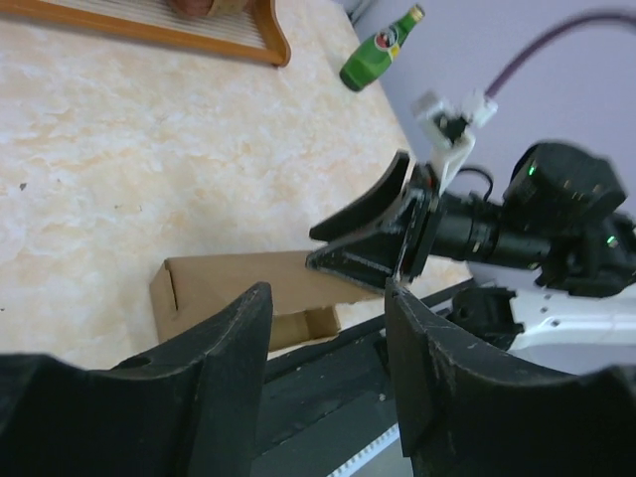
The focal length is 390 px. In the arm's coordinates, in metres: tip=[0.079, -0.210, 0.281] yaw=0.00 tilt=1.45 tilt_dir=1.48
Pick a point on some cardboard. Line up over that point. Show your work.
Cardboard: at (191, 287)
Spot straight below the gripper: (131, 389)
Error right in the picture ≈ 0.011 m
Error up in the picture ≈ 0.073 m
Picture right, in the arm's axes = (cos(yaw), sin(yaw)) = (cos(0.00), sin(0.00)) = (1.000, 0.000)
Picture up, in the arm's axes = (-sin(yaw), cos(yaw)) = (0.000, 1.000)
Move = error right × picture right + error up × picture up = 0.011 × (1.000, 0.000) + 0.073 × (0.000, 1.000) = (0.011, 0.073) m
Target = tip + move = (0.079, -0.210) + (0.011, 0.073) = (0.090, -0.137) m
Length of the move = √(0.011² + 0.073²) = 0.074 m
Lined up before moving (within 0.02 m)? 0.074 ≥ 0.02, so no
